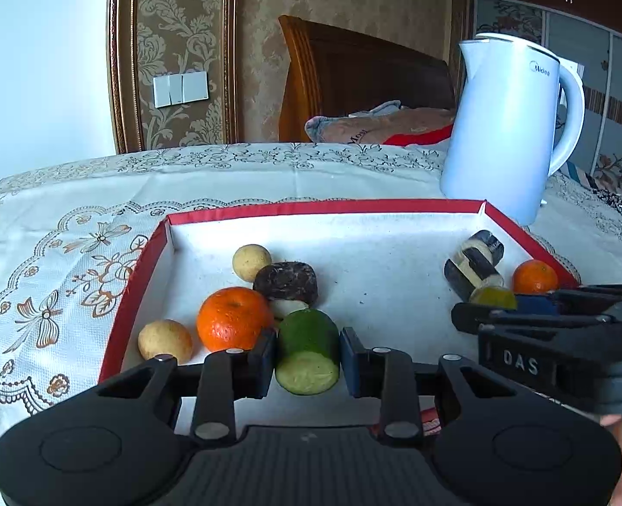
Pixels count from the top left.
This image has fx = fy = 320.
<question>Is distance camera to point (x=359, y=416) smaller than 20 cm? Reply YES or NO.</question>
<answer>YES</answer>
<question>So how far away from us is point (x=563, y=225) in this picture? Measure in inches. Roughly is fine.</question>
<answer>About 14 in</answer>
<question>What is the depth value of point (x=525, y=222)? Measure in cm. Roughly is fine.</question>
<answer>About 35 cm</answer>
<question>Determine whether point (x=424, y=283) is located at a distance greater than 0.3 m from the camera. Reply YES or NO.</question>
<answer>NO</answer>
